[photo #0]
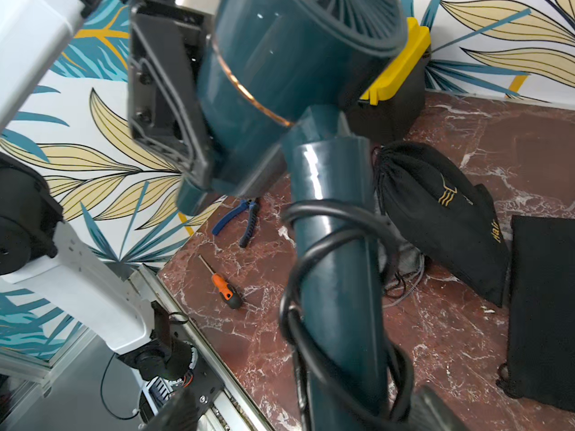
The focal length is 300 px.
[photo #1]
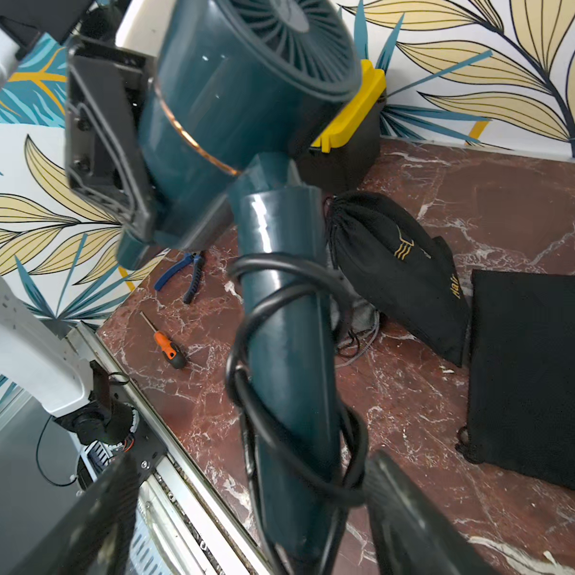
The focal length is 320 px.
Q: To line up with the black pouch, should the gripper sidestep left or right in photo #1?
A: Right.
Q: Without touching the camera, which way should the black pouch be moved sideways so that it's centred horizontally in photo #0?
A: Left.
